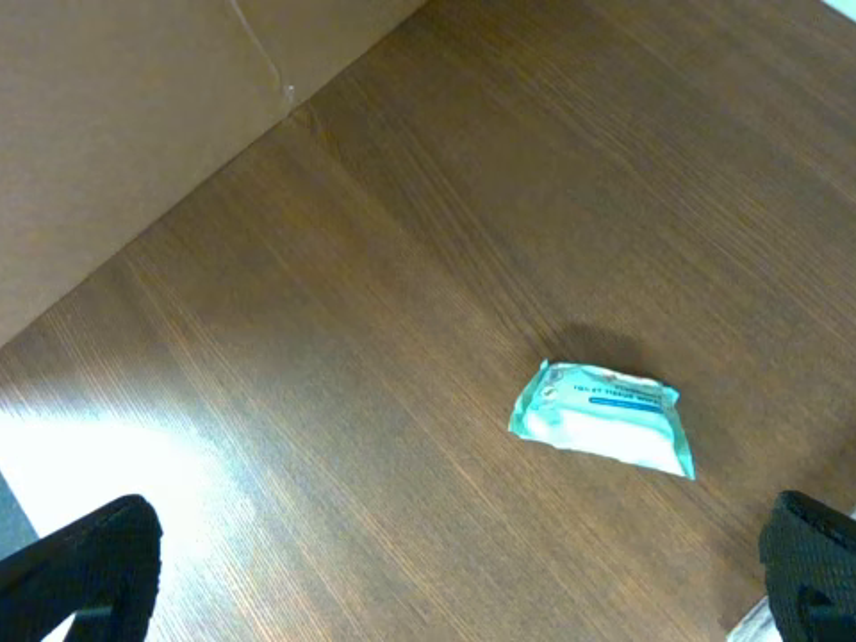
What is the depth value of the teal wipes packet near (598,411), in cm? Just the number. 38.8
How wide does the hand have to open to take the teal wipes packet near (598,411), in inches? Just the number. 2.3
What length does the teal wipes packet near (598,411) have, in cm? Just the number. 11.2
